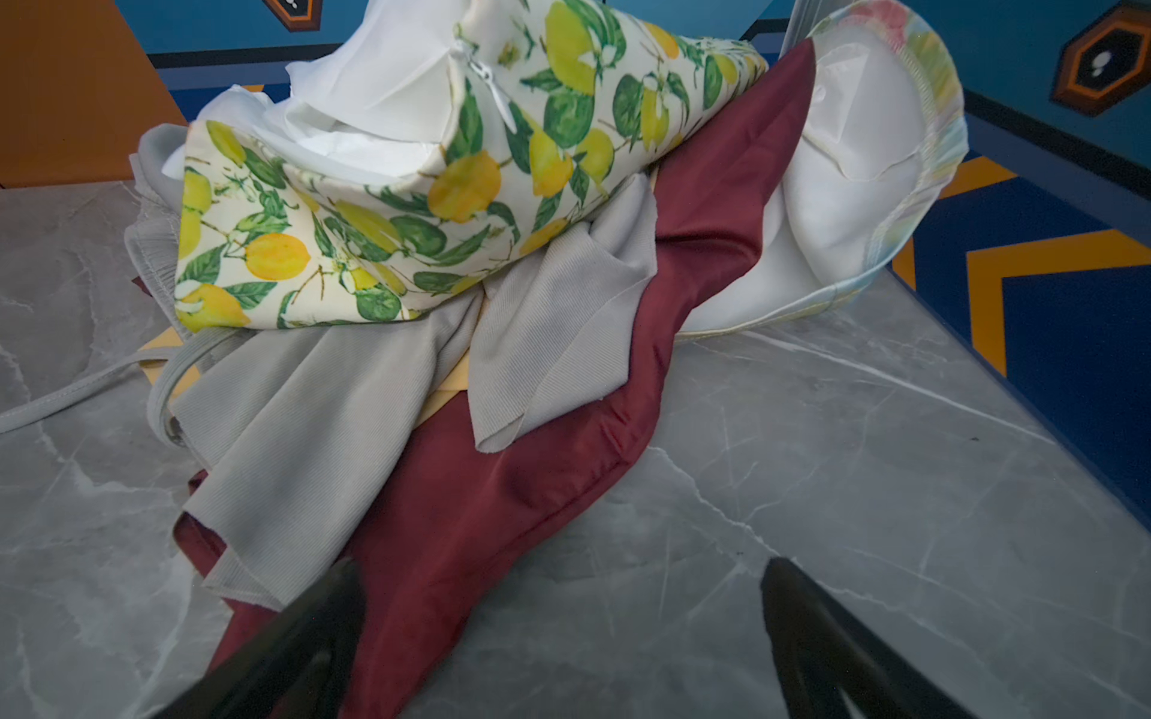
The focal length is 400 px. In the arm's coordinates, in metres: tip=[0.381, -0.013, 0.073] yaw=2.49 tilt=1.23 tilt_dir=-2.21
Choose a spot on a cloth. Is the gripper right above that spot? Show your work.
Cloth: at (297, 447)
Spot straight below the gripper: (562, 635)
Offset right in the image ≈ -0.099 m
Offset up in the image ≈ 0.052 m
Image right, in the arm's axes = (cos(yaw), sin(yaw)) = (cos(2.49), sin(2.49)) = (-0.795, 0.606)
Image up, in the arm's axes = (-sin(yaw), cos(yaw)) = (-0.606, -0.795)
Move = offset right · image right + offset up · image up = -0.099 · (-0.795, 0.606) + 0.052 · (-0.606, -0.795) = (0.047, -0.101) m
Goal = tip + move = (0.381, -0.013) + (0.047, -0.101) = (0.428, -0.114) m
Distance to move = √(0.047² + (-0.101)²) = 0.111 m
Lined up (within 0.02 m)? 0.111 ≥ 0.02, so no
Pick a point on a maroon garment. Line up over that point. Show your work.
Maroon garment: at (465, 507)
Spot straight below the gripper: (562, 635)
Offset right in the image ≈ -0.037 m
Offset up in the image ≈ 0.039 m
Image right, in the arm's axes = (cos(yaw), sin(yaw)) = (cos(2.49), sin(2.49)) = (-0.795, 0.606)
Image up, in the arm's axes = (-sin(yaw), cos(yaw)) = (-0.606, -0.795)
Move = offset right · image right + offset up · image up = -0.037 · (-0.795, 0.606) + 0.039 · (-0.606, -0.795) = (0.006, -0.053) m
Goal = tip + move = (0.381, -0.013) + (0.006, -0.053) = (0.387, -0.066) m
Distance to move = √(0.006² + (-0.053)²) = 0.053 m
Already lined up (within 0.02 m)? 0.053 ≥ 0.02, so no
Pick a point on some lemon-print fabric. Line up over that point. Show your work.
Lemon-print fabric: at (581, 91)
Spot straight below the gripper: (562, 635)
Offset right in the image ≈ 0.010 m
Offset up in the image ≈ 0.125 m
Image right, in the arm's axes = (cos(yaw), sin(yaw)) = (cos(2.49), sin(2.49)) = (-0.795, 0.606)
Image up, in the arm's axes = (-sin(yaw), cos(yaw)) = (-0.606, -0.795)
Move = offset right · image right + offset up · image up = 0.010 · (-0.795, 0.606) + 0.125 · (-0.606, -0.795) = (-0.084, -0.093) m
Goal = tip + move = (0.381, -0.013) + (-0.084, -0.093) = (0.297, -0.106) m
Distance to move = √((-0.084)² + (-0.093)²) = 0.125 m
Already lined up (within 0.02 m)? 0.125 ≥ 0.02, so no
